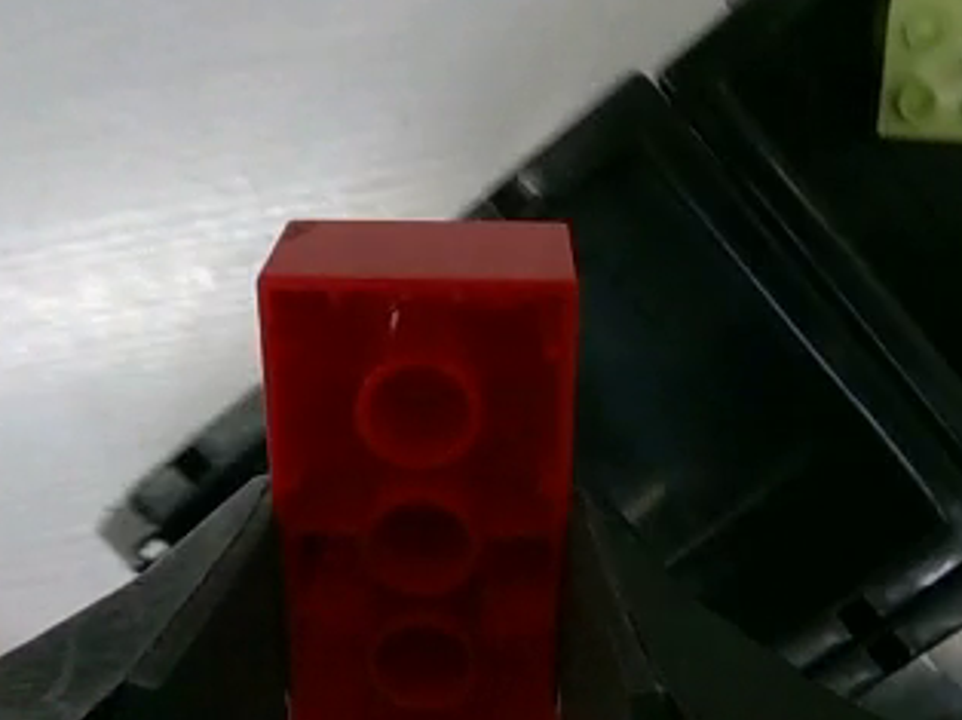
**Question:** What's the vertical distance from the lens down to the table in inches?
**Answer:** ~12.6 inches

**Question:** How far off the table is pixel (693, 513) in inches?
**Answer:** ~0.7 inches

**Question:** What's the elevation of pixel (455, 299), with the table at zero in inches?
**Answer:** ~7.7 inches

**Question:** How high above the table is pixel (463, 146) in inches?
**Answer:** ~0.0 inches

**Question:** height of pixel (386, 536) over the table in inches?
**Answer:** ~7.5 inches

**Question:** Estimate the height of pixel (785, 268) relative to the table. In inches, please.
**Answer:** ~3.1 inches

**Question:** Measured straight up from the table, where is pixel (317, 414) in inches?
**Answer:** ~7.6 inches

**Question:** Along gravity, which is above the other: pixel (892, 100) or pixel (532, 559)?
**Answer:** pixel (532, 559)

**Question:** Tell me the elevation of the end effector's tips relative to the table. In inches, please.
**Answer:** ~7.1 inches

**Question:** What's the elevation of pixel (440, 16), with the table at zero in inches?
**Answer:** ~0.0 inches

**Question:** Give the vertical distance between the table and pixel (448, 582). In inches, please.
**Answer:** ~7.5 inches

